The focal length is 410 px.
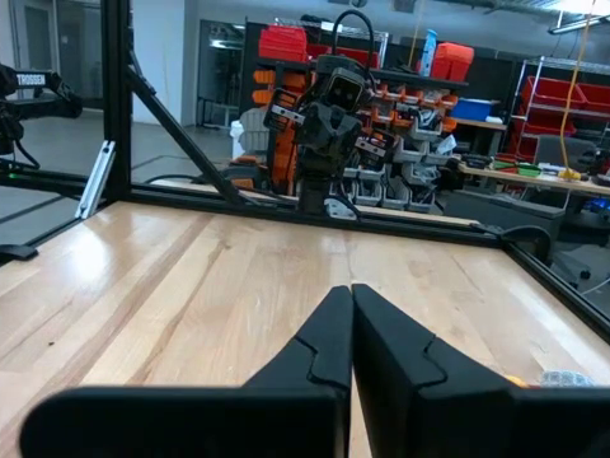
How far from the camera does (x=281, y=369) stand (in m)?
0.063

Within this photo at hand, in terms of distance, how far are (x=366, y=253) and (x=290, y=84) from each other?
2.054 meters

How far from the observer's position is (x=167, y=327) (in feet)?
1.347

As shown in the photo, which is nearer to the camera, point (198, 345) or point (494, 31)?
point (198, 345)

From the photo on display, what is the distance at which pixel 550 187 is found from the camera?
213.7 cm

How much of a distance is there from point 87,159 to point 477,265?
4037mm

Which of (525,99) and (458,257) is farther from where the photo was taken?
(525,99)

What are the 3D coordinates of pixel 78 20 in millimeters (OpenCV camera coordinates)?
(-2822, -2584, 5120)

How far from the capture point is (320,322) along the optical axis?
0.082 metres

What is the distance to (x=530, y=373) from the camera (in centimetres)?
41.1

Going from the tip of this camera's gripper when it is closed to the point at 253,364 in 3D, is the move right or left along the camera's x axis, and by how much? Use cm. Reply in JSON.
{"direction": "left", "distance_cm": 5.8}

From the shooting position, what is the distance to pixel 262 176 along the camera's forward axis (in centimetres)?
242.6

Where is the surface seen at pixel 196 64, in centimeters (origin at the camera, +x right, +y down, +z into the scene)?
(-139.2, -210.8, 529.2)

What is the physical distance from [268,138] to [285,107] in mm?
2100

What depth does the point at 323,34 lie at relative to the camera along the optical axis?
3.871m

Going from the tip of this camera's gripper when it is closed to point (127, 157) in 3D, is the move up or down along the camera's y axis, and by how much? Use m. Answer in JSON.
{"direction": "up", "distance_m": 0.148}

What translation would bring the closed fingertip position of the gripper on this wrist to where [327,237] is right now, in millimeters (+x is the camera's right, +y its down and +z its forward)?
(27, -5, 606)

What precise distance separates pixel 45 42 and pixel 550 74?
5.858 meters

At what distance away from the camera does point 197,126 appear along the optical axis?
550.4cm

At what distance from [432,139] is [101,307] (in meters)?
2.089

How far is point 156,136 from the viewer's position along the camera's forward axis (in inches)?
201.58

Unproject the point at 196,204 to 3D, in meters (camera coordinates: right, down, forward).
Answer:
(-0.200, -0.046, 0.762)

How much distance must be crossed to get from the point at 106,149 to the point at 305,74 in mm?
1947

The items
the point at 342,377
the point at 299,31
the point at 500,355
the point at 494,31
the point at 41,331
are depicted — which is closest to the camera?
the point at 342,377

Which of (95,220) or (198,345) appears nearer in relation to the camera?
(198,345)

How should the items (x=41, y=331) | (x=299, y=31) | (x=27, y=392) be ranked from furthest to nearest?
(x=299, y=31) > (x=41, y=331) > (x=27, y=392)

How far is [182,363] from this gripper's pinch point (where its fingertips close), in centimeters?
29.6
